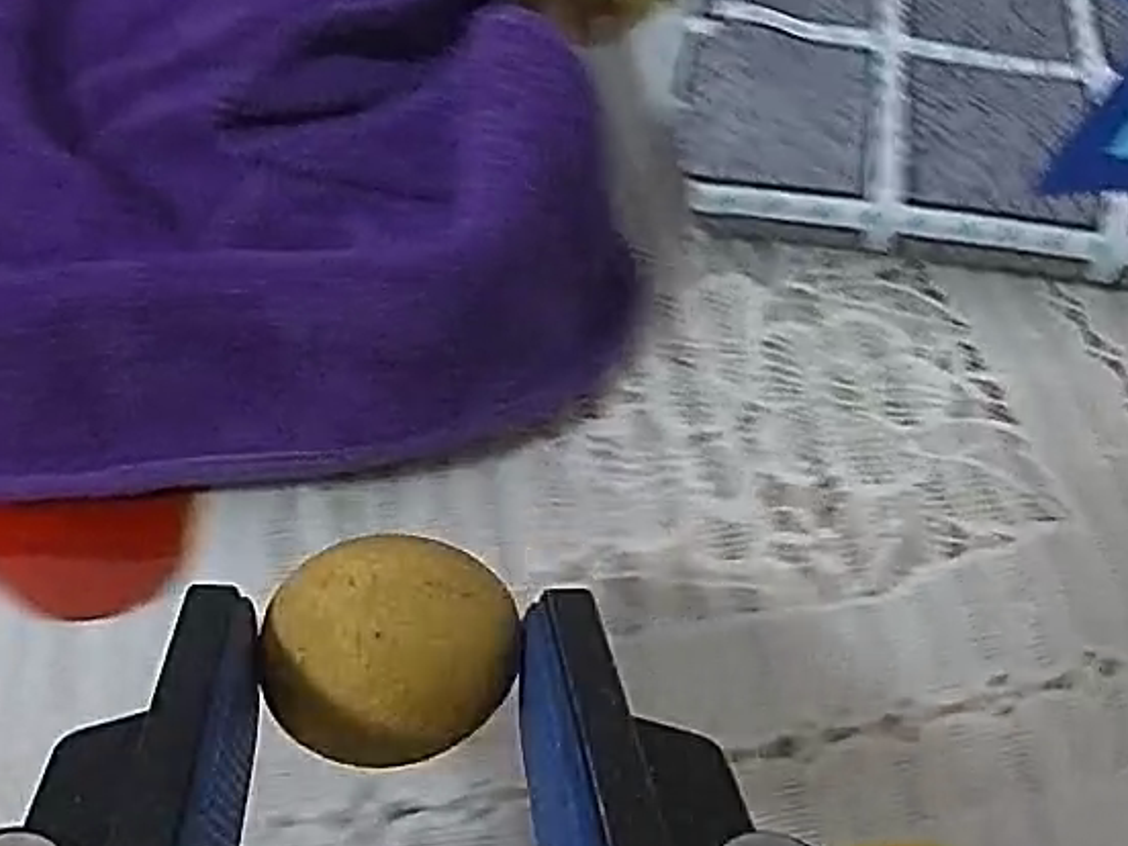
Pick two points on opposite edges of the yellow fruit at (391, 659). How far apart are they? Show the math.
Actual size ≈ 2.2 cm
Edge pixels: (391, 534), (391, 769)
Size in the image = 769 - 534 = 235 px
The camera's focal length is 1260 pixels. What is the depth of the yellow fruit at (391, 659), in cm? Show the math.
Depth = focal length * actual size / size in the image = 1260 * 2.2 / 235 = 11.8 cm
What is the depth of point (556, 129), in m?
0.18
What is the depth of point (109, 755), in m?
0.09
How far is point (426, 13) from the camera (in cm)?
22.3
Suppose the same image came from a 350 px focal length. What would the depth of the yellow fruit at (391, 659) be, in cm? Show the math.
Depth = focal length * actual size / size in the image = 350 * 2.2 / 235 = 3.3 cm
